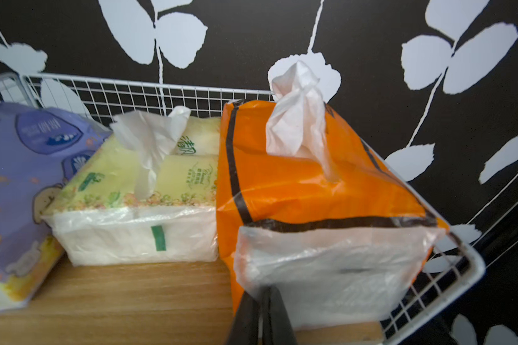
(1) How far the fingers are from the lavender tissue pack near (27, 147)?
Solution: around 16.8cm
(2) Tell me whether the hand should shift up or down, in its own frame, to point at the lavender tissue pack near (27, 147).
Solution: up
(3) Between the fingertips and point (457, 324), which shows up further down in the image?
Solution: point (457, 324)
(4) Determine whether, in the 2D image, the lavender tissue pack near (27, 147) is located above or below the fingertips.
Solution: above
